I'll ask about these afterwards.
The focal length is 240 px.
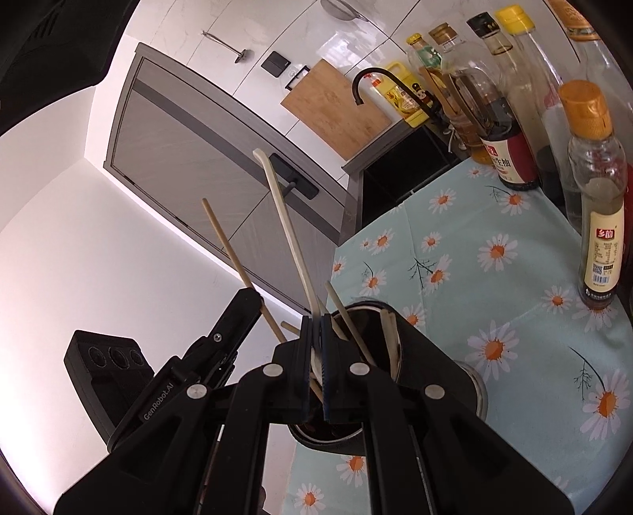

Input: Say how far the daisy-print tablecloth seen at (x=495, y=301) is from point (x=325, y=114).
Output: 34.0 in
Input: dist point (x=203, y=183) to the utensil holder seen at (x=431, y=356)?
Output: 52.7 in
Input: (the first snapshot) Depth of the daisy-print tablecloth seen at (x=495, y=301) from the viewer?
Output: 8.8 in
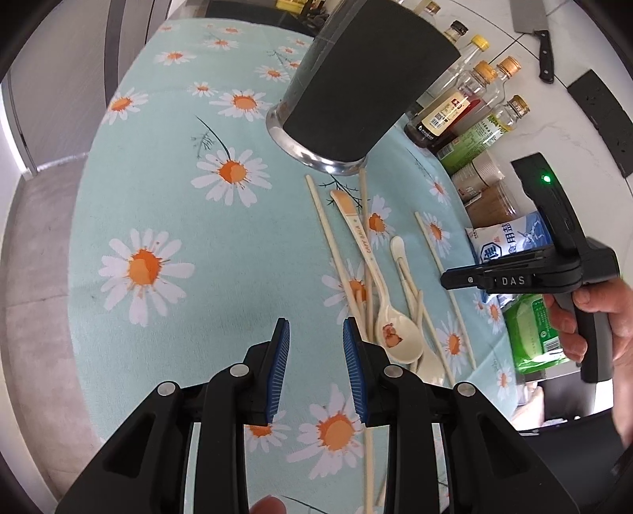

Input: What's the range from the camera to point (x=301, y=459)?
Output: 4.7 in
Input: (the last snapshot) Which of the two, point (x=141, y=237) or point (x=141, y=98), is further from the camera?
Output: point (x=141, y=98)
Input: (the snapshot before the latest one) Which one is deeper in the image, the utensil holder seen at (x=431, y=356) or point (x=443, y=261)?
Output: point (x=443, y=261)
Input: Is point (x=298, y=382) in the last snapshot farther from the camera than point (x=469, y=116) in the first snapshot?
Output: no
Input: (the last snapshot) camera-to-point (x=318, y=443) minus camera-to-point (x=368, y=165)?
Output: -5.2 in
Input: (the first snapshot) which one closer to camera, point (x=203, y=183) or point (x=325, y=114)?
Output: point (x=325, y=114)
